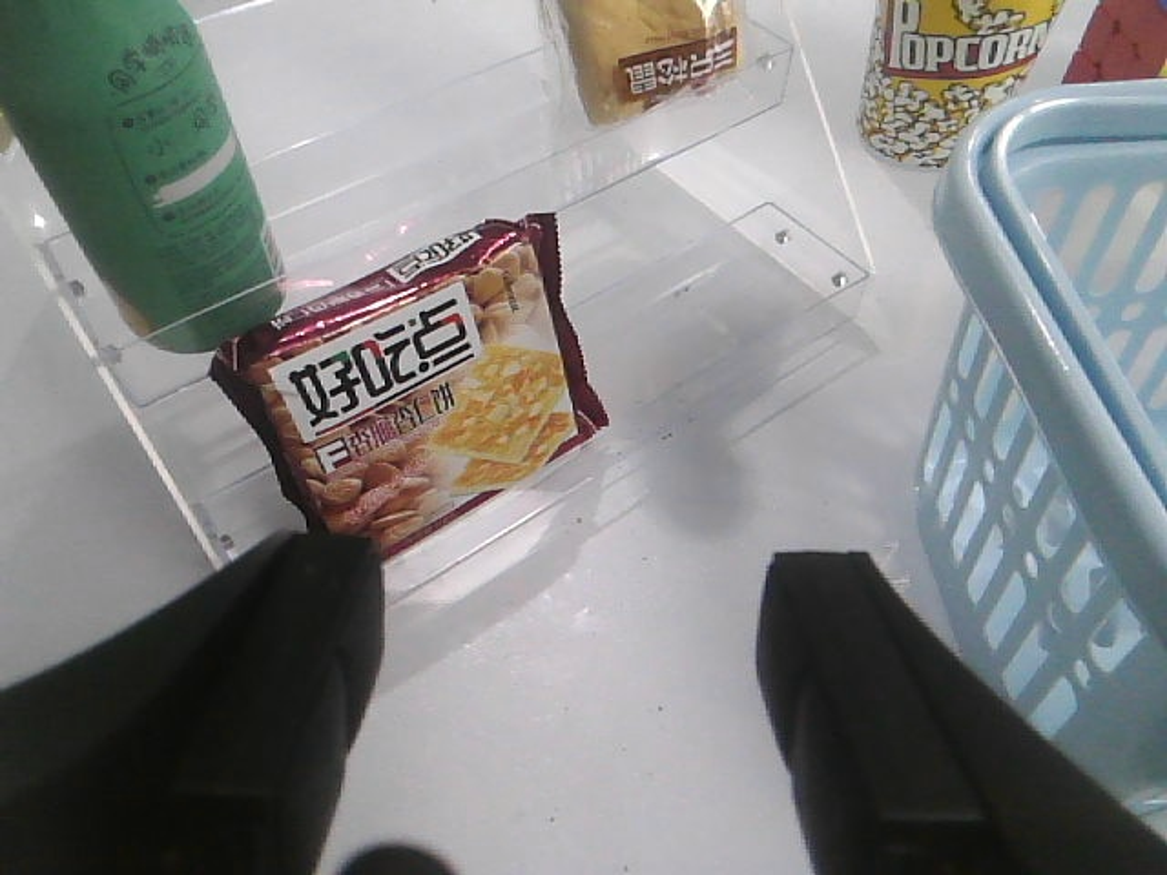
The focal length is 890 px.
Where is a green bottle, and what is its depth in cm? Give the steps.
Pixel: (112, 99)
Edge pixels: (53, 194), (232, 127)
Span in the image = √((232 − 53)² + (194 − 127)²) = 191 px
Physical span ≈ 6.2 cm
Distance from the camera = focal length × physical span ÷ span in the image = 890 × 6.2 ÷ 191 = 28.9 cm
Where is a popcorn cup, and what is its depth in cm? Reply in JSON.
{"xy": [950, 59], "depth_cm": 51.8}
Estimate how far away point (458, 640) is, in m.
0.388
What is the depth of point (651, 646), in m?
0.384
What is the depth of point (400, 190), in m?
0.585
